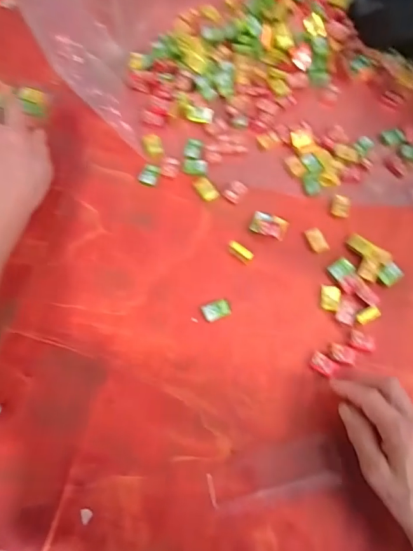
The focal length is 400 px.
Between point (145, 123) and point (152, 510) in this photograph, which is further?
point (145, 123)

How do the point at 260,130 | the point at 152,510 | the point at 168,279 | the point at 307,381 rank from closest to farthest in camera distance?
the point at 152,510 → the point at 307,381 → the point at 168,279 → the point at 260,130

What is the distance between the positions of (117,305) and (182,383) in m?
0.11

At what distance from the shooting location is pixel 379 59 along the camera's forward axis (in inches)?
20.73

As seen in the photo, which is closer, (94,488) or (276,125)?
(94,488)

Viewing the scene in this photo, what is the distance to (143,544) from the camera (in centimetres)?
35.5

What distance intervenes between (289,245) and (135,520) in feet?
1.01

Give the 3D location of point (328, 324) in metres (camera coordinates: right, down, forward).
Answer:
(0.128, 0.052, 0.420)

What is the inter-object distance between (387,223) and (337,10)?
281 millimetres

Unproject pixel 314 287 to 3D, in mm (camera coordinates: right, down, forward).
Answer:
(117, 14, 434)

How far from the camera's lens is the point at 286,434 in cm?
38.3

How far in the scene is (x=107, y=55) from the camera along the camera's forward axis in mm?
493

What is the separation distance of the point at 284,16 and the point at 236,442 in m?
0.51

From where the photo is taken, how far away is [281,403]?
1.290 feet

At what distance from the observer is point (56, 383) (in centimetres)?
39.9

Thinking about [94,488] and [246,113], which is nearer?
[94,488]

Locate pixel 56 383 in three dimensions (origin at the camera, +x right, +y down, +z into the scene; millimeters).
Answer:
(-147, 107, 398)

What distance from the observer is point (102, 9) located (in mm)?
473

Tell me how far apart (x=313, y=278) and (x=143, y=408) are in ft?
0.73

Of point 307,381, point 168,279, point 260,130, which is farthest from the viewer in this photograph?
point 260,130

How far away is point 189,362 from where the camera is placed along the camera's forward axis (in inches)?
16.06

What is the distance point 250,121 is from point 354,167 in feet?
0.45

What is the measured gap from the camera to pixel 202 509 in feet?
1.18
